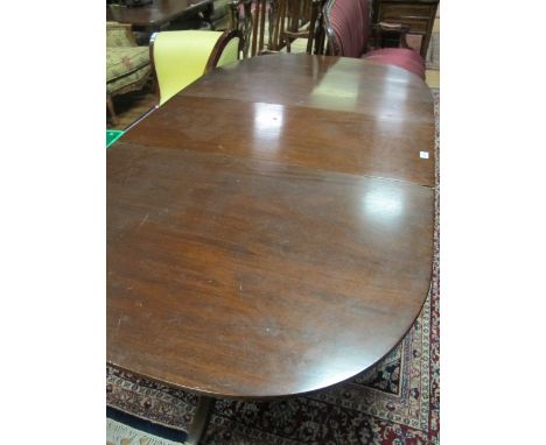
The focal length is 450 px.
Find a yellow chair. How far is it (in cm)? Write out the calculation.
Position in the image: (189, 57)
Edge pixels: (154, 71), (240, 35)
Apparent size = √((240 − 154)² + (71 − 35)²) = 93 px
Real size ≈ 52.5 cm
Distance = focal length × real size ÷ apparent size = 450 × 52.5 ÷ 93 = 254.0 cm
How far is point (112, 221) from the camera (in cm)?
143.6
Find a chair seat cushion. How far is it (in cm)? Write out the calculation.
Position in the image: (398, 58)
Edge pixels: (364, 54), (424, 65)
Apparent size = √((424 − 364)² + (65 − 54)²) = 61 px
Real size ≈ 45.4 cm
Distance = focal length × real size ÷ apparent size = 450 × 45.4 ÷ 61 = 334.9 cm
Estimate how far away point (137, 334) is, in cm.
121.3
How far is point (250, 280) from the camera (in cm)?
129.3
